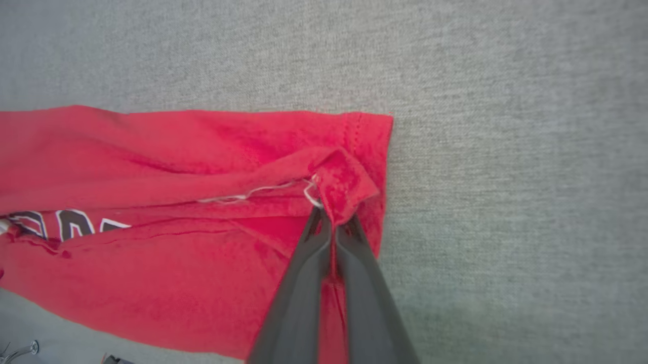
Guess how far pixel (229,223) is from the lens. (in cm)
12.4 cm

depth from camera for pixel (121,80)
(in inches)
6.0 in

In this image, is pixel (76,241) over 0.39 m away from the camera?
no

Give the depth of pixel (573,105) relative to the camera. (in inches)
3.3 in

